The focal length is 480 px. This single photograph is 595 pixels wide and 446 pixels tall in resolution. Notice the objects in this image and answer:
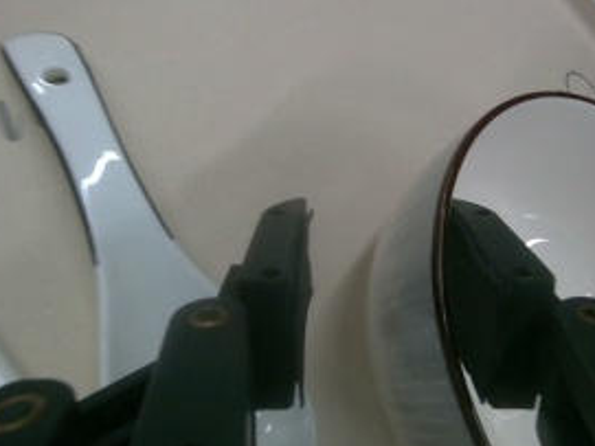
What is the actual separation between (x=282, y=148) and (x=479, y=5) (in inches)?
5.65

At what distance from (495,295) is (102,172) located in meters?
0.100

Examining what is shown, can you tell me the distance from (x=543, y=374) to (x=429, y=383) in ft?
0.057

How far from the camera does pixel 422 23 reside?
0.204 m

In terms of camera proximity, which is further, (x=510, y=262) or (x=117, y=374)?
(x=117, y=374)

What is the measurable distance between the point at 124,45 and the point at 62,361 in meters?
0.091

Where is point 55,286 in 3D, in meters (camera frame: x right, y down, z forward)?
(-0.058, 0.015, 0.119)

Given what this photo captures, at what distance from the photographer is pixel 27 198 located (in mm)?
122

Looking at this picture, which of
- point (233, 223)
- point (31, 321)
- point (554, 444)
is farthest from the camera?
point (233, 223)

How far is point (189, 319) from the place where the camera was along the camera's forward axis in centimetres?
7.1

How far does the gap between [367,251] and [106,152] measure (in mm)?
83

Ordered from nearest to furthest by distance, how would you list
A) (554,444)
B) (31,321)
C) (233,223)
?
1. (554,444)
2. (31,321)
3. (233,223)

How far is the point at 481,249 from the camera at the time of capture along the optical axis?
78 mm

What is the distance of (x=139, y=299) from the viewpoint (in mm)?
123

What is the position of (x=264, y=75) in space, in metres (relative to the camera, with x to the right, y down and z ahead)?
(-0.011, -0.050, 0.162)

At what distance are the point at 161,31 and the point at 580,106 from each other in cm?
13.0

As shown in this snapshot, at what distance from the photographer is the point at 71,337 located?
0.382ft

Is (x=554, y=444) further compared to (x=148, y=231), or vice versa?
(x=148, y=231)

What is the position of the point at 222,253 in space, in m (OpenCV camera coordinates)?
(-0.021, 0.009, 0.137)

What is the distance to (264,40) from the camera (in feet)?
0.546

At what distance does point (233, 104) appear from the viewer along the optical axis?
154mm

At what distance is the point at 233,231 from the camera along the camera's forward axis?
14.0 cm

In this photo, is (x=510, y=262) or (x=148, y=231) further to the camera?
(x=148, y=231)
